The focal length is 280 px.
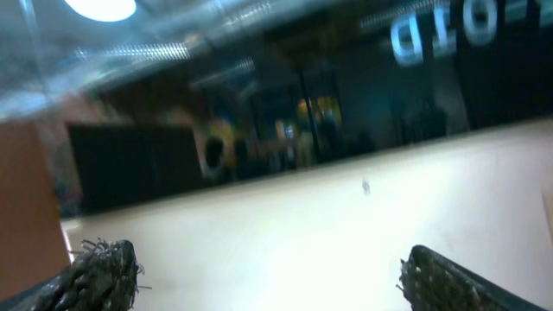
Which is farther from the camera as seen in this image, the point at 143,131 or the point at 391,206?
the point at 143,131

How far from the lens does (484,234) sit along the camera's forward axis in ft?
2.014

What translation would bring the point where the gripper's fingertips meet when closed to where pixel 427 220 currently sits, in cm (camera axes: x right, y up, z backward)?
(35.6, -11.9, -55.3)

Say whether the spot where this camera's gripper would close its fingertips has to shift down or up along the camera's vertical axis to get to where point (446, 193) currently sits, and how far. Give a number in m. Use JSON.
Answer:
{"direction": "down", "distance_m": 0.054}

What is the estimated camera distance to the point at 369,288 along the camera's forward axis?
27.46 inches

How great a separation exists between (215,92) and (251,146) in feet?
0.795

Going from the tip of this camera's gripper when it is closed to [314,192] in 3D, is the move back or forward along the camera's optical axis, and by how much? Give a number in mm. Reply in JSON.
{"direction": "forward", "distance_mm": 630}

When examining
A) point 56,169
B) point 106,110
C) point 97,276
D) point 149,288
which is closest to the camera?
point 97,276

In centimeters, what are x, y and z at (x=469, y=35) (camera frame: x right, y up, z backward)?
(46.2, 28.1, -65.6)

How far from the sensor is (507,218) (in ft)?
1.963

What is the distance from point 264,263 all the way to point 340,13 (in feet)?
2.392

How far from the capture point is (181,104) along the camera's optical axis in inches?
42.24

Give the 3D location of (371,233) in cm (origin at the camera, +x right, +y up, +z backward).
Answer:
(24.1, -19.4, -68.7)

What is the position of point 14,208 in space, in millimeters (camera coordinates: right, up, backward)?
(-801, -166, -857)

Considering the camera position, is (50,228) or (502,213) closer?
(502,213)

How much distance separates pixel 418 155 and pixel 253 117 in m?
0.527

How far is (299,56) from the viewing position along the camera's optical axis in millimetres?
864

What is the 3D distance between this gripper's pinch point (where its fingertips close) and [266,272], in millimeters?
745

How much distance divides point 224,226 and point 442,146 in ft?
1.976

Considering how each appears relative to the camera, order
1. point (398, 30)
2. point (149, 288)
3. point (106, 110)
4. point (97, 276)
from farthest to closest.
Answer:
1. point (106, 110)
2. point (149, 288)
3. point (398, 30)
4. point (97, 276)

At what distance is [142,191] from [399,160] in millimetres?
981

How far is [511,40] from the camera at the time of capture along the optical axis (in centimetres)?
62.5

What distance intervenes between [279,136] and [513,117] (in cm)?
60.2

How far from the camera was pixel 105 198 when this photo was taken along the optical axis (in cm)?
116.0

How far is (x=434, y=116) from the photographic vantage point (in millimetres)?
698

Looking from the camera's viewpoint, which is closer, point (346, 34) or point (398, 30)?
point (398, 30)

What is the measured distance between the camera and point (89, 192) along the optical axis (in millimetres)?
1144
